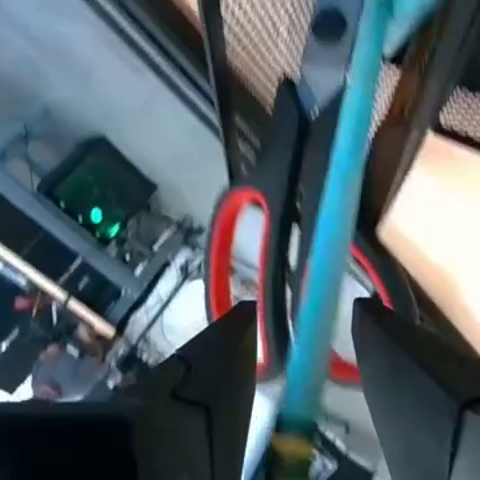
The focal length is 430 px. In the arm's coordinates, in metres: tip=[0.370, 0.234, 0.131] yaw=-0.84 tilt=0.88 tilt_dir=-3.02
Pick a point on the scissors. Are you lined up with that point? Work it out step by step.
Scissors: pixel (299, 138)
Going straight down, the gripper lands at: (393, 195)
Offset right in the image ≈ -0.035 m
Offset up in the image ≈ 0.002 m
Image right, in the arm's axes = (cos(yaw), sin(yaw)) = (cos(-0.84), sin(-0.84)) = (0.667, -0.745)
Image up, in the arm's axes = (-sin(yaw), cos(yaw)) = (0.745, 0.667)
Move = offset right × image right + offset up × image up = -0.035 × (0.667, -0.745) + 0.002 × (0.745, 0.667) = (-0.022, 0.027) m
Goal = tip + move = (0.370, 0.234) + (-0.022, 0.027) = (0.348, 0.261) m
Length of the move = √((-0.022)² + 0.027²) = 0.035 m
Lined up (within 0.02 m)? 0.035 ≥ 0.02, so no
